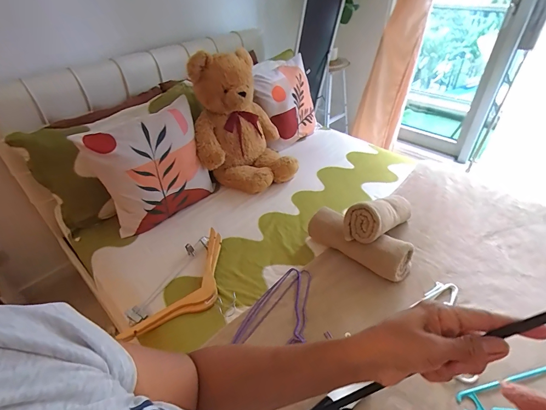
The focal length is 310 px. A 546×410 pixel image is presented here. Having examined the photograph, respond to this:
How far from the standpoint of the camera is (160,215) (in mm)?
1143

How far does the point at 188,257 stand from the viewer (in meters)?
1.030

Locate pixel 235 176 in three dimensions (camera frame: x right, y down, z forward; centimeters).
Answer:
(-15.8, -12.1, 128.8)

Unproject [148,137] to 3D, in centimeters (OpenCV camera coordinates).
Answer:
(-43.0, -23.2, 105.6)

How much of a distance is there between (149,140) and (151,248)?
0.389 meters

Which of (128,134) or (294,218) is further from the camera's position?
(294,218)

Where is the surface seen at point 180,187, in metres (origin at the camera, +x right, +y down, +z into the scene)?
(-0.344, -0.064, 1.141)

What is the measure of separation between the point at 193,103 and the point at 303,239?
704 millimetres

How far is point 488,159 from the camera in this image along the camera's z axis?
188.9 cm

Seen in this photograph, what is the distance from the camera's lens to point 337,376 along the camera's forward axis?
28.7 centimetres

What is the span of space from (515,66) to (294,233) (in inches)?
67.94

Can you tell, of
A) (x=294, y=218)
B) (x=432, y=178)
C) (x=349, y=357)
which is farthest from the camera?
(x=432, y=178)

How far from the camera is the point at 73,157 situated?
1.004 metres

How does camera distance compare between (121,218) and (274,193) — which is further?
(274,193)

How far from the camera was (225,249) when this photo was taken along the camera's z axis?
1042 millimetres

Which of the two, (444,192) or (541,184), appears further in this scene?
(541,184)

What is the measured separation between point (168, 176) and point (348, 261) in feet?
2.247

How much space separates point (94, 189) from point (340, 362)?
109.6 cm

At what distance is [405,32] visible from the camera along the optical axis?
1689mm

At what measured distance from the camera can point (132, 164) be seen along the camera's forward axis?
1037 millimetres

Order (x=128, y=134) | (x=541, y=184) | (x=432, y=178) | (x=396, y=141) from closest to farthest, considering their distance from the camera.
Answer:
(x=128, y=134)
(x=432, y=178)
(x=541, y=184)
(x=396, y=141)

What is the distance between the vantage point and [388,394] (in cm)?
67.0

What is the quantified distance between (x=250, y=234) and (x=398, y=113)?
1473mm
